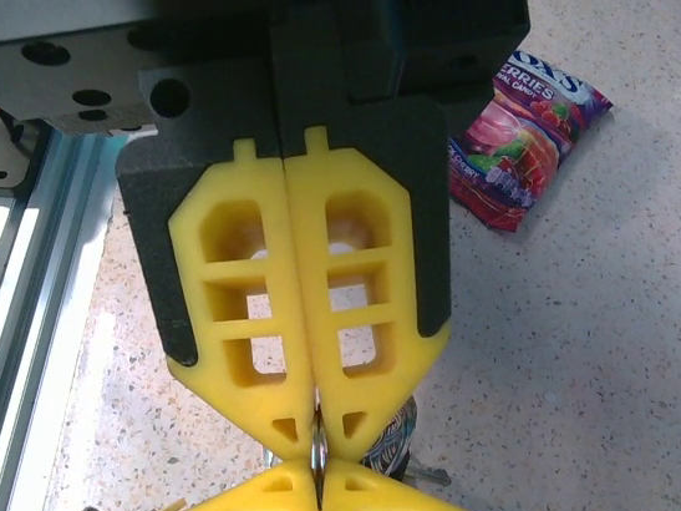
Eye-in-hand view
- camera image wise should i go up or down to be aiming at the berry candy bag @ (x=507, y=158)
Tell me briefly.
- The answer is up.
- Report the distance the berry candy bag lies ahead of the fingertips along the gripper's heading. Tell me briefly.
- About 10.7 inches.
- If I wanted my jaws lined up with the berry candy bag, how far would I slide sideways? Tell me briefly.
- Probably 5.0 inches to the right.
